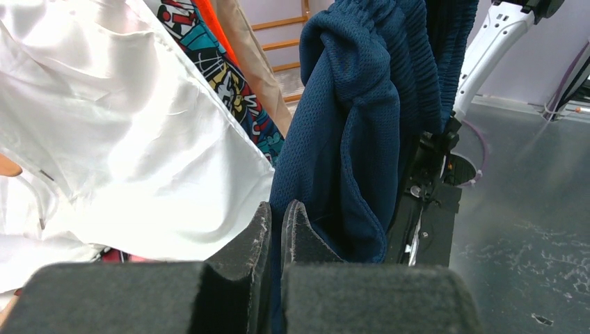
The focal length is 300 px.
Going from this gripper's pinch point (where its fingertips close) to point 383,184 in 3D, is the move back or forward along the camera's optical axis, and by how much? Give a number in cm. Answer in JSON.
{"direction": "forward", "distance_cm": 2.6}

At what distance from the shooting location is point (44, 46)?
31.3 cm

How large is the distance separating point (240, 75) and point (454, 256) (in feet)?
1.55

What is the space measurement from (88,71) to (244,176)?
261 millimetres

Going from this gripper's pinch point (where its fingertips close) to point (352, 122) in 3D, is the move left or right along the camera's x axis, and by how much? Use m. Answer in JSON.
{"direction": "right", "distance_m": 0.035}

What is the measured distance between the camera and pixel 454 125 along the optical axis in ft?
1.79

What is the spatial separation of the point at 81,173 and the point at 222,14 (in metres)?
0.32

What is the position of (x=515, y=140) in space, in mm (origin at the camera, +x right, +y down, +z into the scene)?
(505, -70, 690)

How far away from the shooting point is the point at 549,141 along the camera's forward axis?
26.74 inches

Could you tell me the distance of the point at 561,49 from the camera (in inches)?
25.78

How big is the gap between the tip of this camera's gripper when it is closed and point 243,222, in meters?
0.42

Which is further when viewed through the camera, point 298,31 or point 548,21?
point 298,31

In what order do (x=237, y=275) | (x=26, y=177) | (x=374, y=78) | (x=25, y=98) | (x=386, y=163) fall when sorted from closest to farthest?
(x=237, y=275) → (x=374, y=78) → (x=386, y=163) → (x=25, y=98) → (x=26, y=177)

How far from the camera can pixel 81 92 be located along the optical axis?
36.3 centimetres

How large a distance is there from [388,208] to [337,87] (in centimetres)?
8.4

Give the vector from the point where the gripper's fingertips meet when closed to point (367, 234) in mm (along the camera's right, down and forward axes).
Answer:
(47, 18, 24)

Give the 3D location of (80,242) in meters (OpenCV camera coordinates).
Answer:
(-0.313, 0.104, 0.429)

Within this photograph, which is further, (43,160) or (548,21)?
(548,21)

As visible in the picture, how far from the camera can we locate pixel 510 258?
508mm

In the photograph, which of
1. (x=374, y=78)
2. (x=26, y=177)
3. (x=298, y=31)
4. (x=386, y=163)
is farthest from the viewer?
(x=298, y=31)

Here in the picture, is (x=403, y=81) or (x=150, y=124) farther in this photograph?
(x=150, y=124)

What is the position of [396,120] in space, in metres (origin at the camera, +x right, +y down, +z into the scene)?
(0.052, -0.026, 0.159)

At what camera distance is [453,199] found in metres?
0.59

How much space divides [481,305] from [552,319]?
0.10 meters

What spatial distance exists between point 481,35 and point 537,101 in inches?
14.85

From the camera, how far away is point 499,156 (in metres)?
0.66

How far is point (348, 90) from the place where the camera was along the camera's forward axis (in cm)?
14.7
